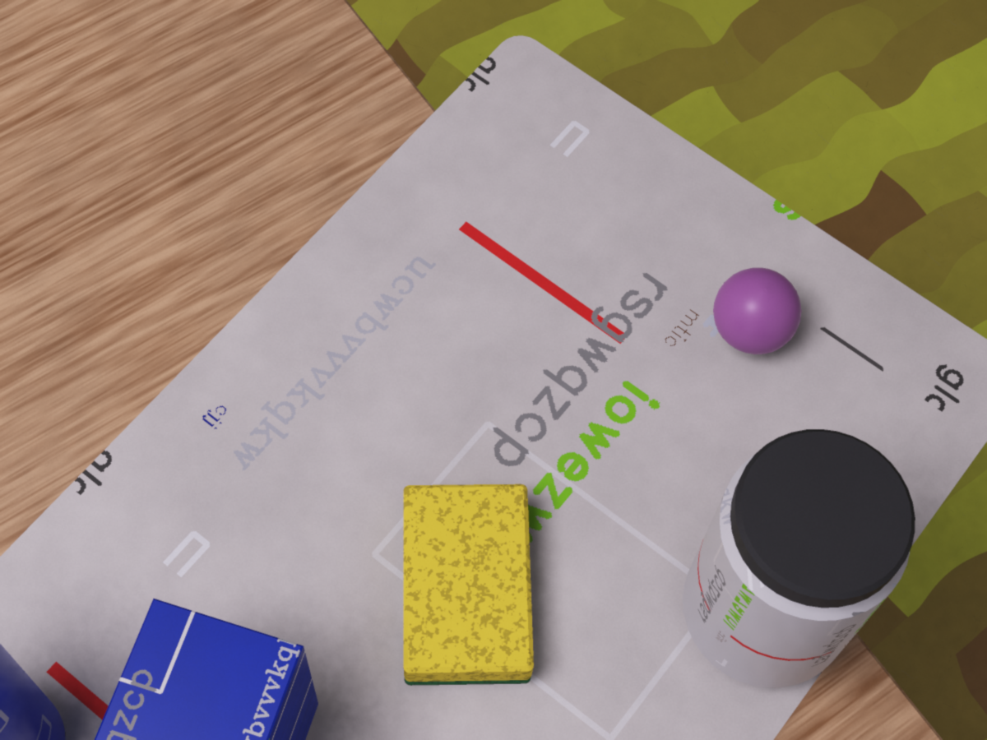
Prompt: Find the distance between the jar at x=798, y=557 and the ball at x=757, y=311. Round it.
Response: 18 centimetres

Prompt: Say the depth of the jar at x=798, y=557. Round it.
Response: 64 centimetres

Prompt: Depth to the ball at x=757, y=311, please. Round it.
Response: 79 centimetres

